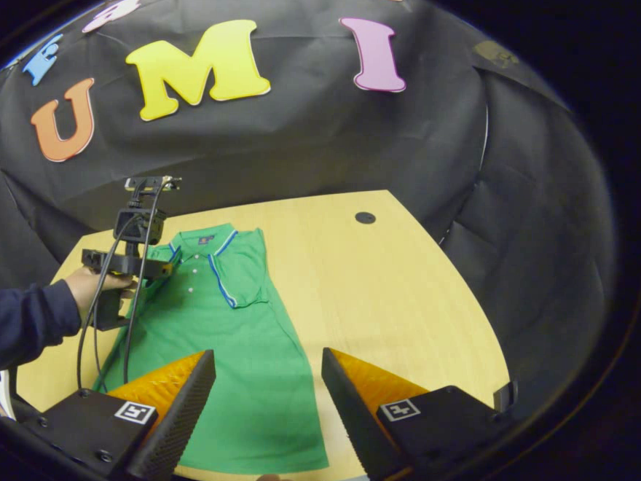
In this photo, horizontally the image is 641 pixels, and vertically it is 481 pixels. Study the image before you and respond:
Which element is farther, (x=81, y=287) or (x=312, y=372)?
(x=312, y=372)

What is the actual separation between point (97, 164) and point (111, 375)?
0.664 m

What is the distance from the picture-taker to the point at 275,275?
45.4 cm

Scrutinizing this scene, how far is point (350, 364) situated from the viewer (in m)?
0.120

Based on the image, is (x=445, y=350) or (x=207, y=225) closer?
(x=445, y=350)

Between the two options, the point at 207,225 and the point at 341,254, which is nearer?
the point at 341,254

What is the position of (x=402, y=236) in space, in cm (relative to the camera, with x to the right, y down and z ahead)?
(20.7, -1.3, 56.5)

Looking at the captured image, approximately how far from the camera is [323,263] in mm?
486

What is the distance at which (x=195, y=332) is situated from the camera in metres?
0.326

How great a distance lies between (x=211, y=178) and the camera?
595mm

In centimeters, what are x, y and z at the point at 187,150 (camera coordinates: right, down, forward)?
(-33.9, -28.6, 51.7)

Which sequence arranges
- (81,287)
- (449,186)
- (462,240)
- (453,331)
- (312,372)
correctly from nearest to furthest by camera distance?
1. (81,287)
2. (312,372)
3. (453,331)
4. (449,186)
5. (462,240)

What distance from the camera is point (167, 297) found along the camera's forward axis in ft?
1.246

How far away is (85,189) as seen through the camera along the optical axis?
44.7 cm

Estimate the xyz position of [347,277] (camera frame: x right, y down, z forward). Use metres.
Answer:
(0.054, 0.080, 0.455)

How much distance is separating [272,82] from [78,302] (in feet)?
2.104

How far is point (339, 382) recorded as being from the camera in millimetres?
105

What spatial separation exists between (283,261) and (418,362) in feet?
1.130

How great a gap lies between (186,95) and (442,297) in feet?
2.562

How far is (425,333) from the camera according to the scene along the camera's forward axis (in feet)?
1.145

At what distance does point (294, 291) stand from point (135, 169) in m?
0.594

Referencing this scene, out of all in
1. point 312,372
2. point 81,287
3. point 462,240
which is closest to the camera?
point 81,287

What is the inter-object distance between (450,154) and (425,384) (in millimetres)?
765
